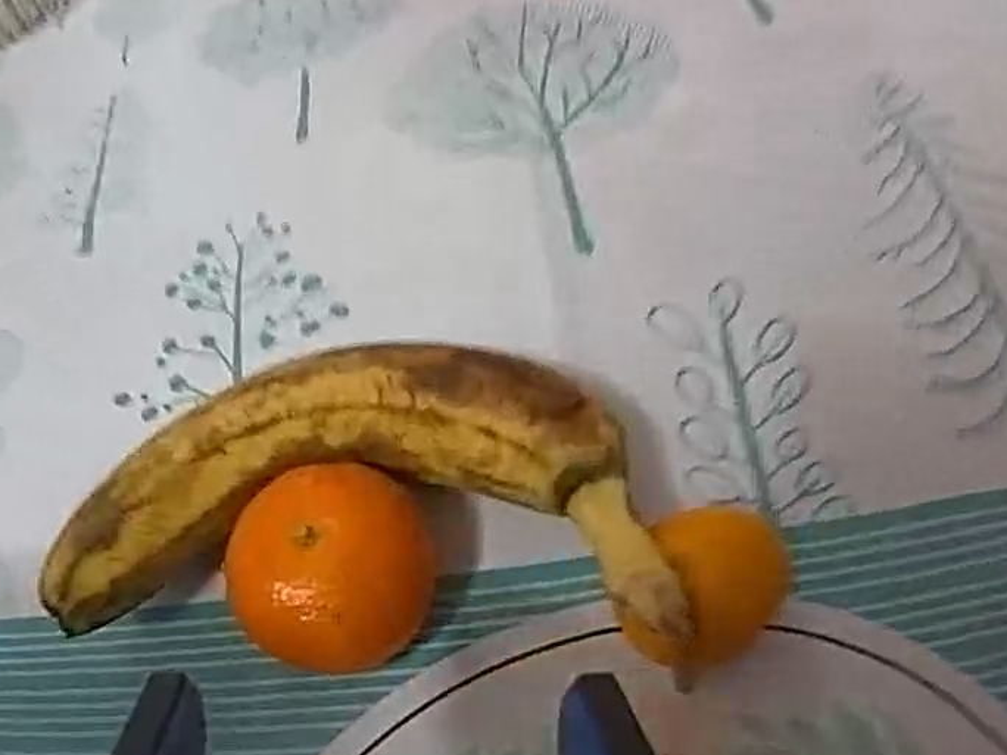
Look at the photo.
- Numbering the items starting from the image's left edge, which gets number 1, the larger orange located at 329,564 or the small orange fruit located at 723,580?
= the larger orange
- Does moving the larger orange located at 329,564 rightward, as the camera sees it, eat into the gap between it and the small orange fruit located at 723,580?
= yes
